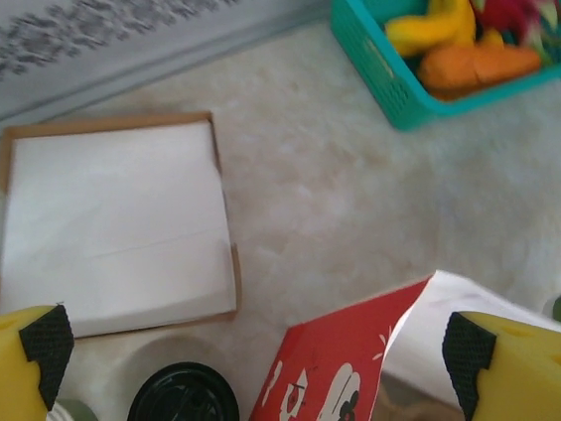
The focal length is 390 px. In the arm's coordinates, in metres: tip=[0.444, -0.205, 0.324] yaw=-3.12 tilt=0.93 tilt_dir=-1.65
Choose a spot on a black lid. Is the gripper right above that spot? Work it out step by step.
Black lid: at (185, 391)
Where the gripper would land: (214, 367)
Error right in the image ~ -0.023 m
Error up in the image ~ -0.019 m
Image right, in the arm's axes = (cos(yaw), sin(yaw)) = (cos(-3.12), sin(-3.12)) = (-1.000, -0.022)
Image up, in the arm's axes = (-sin(yaw), cos(yaw)) = (0.022, -1.000)
Move = error right * image right + error up * image up = -0.023 * (-1.000, -0.022) + (-0.019) * (0.022, -1.000) = (0.023, 0.020) m
Goal = tip + move = (0.444, -0.205) + (0.023, 0.020) = (0.467, -0.185) m
Distance to move = sqrt(0.023**2 + 0.020**2) = 0.030 m
Lined up (within 0.02 m)? 0.030 >= 0.02, so no
